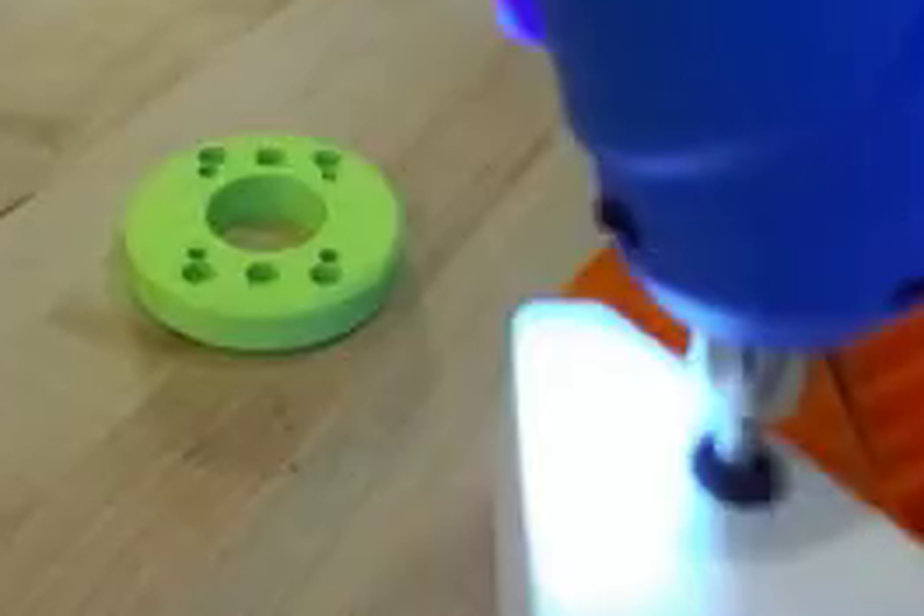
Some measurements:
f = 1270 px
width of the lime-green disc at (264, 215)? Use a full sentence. Width-wise, the lime-green disc at (264, 215) comes in at 8.5 centimetres.
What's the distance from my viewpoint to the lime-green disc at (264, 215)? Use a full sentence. The lime-green disc at (264, 215) has a depth from the camera of 42.8 centimetres.
